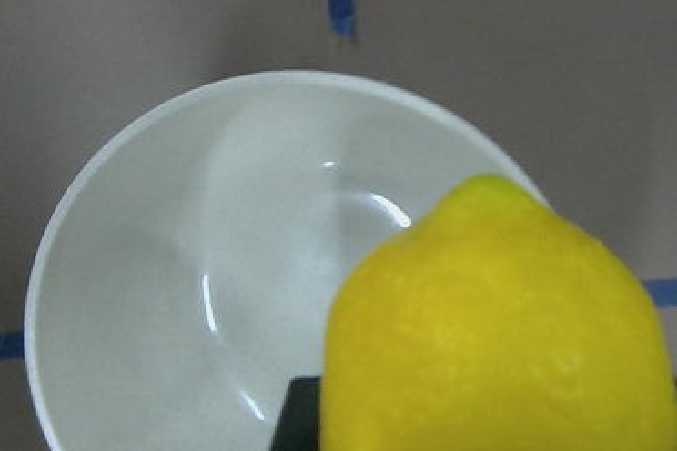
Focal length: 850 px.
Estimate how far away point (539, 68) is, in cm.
28.1
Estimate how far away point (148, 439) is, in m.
0.256
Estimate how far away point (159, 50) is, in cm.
29.1
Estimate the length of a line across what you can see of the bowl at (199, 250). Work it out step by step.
Physical span ≈ 13.8 cm
Edge pixels: (47, 441), (402, 91)
Apparent span = √((402 - 47)² + (441 - 91)²) = 499 px
